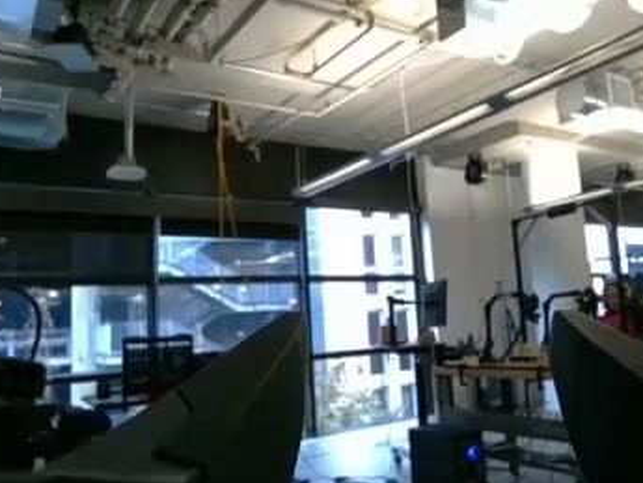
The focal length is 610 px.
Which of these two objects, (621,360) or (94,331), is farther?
(94,331)

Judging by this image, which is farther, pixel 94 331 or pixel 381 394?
pixel 381 394

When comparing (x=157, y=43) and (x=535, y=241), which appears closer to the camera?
(x=157, y=43)

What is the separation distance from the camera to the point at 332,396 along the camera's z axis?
4.61 meters

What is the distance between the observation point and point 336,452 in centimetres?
444.9

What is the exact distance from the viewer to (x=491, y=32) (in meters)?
2.62

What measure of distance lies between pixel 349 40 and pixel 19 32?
1.62 metres

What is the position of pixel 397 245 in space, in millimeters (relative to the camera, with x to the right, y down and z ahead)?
(623, 29, 4852)

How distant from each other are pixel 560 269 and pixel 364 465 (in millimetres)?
2072

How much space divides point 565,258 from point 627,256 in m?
0.45

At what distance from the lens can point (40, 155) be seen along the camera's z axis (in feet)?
13.46

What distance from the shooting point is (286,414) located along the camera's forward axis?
0.09 metres

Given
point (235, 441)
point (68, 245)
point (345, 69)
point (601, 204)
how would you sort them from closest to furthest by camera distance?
point (235, 441) < point (345, 69) < point (68, 245) < point (601, 204)

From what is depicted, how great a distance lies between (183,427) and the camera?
2.69 inches

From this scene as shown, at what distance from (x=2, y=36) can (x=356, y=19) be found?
1696 millimetres

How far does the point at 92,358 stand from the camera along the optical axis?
394.8cm

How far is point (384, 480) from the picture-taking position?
3735 millimetres

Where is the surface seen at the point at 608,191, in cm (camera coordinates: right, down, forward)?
(220.4, -38.7, 445.1)

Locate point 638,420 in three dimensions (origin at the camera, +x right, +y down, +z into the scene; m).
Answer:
(0.040, 0.023, 0.072)

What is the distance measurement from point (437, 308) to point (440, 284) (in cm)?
18.3

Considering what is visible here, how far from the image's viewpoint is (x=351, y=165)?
4656 mm

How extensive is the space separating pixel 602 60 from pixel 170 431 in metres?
3.44

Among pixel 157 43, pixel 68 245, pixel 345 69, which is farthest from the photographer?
pixel 68 245
